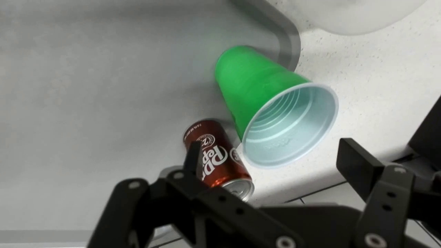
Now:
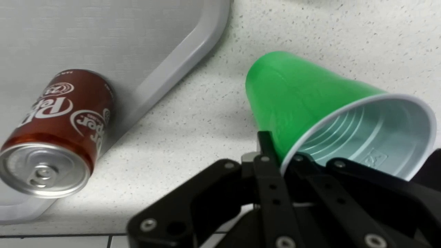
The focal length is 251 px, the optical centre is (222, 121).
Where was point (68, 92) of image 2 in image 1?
[214, 141]
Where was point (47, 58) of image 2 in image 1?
[180, 120]
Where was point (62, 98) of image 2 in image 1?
[216, 146]
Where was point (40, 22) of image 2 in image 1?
[177, 99]
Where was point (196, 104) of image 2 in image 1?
hidden
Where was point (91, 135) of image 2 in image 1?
[242, 164]
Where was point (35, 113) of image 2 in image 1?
[211, 162]
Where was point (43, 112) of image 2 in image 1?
[216, 160]
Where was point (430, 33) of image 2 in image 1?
[430, 14]
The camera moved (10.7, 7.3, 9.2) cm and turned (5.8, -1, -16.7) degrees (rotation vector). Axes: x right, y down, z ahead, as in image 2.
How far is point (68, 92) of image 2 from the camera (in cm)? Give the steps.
Same point in image 1: (214, 141)
Lens distortion: small
With the camera's turn undone = (214, 141) rotated by (-5.8, 1, 16.7) degrees = (209, 164)
Disparity in x = 209 − 68 = 141 px
Pixels from centre = 209 − 222 = -13 px
Depth = (focal length × move right − pixels from centre × move ahead) ÷ disparity = (251 × 10.7 − (-13) × 9.2) ÷ 141 = (2685.7 − (-119.6)) ÷ 141 = 2805.3 ÷ 141 = 19.9 cm
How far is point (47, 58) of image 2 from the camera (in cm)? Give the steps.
Same point in image 1: (180, 120)
Lens distortion: small
With the camera's turn undone = (180, 120) rotated by (-5.8, 1, 16.7) degrees = (183, 134)
Disparity in x = 183 − 47 = 136 px
Pixels from centre = 183 − 222 = -39 px
Depth = (focal length × move right − pixels from centre × move ahead) ÷ disparity = (251 × 10.7 − (-39) × 9.2) ÷ 136 = (2685.7 − (-358.8)) ÷ 136 = 3044.5 ÷ 136 = 22.4 cm
